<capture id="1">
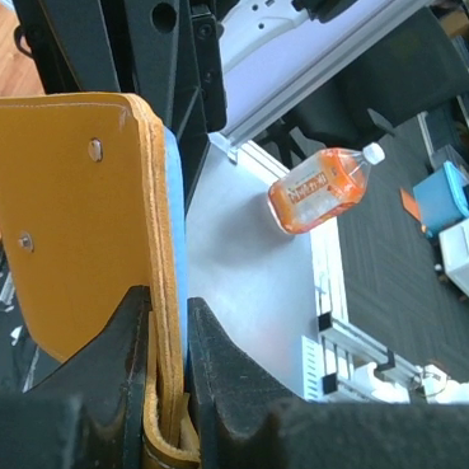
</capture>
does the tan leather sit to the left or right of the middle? Left.
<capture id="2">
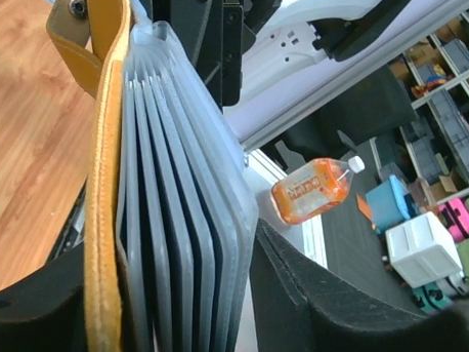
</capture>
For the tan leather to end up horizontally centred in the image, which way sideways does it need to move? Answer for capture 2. Right.
